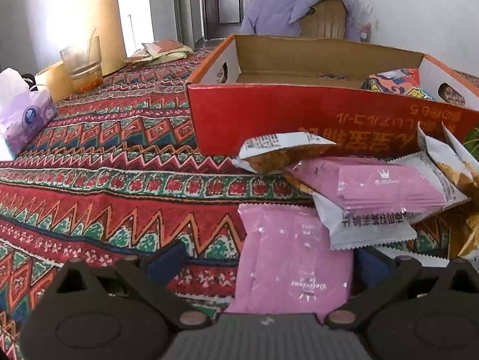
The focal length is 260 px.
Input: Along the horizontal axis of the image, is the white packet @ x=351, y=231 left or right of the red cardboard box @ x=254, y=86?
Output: right
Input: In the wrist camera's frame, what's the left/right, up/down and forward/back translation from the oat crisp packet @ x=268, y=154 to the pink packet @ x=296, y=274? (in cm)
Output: 1.4 to the right, then 6.1 down, then 3.4 back
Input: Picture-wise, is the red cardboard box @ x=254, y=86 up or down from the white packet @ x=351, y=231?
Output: up
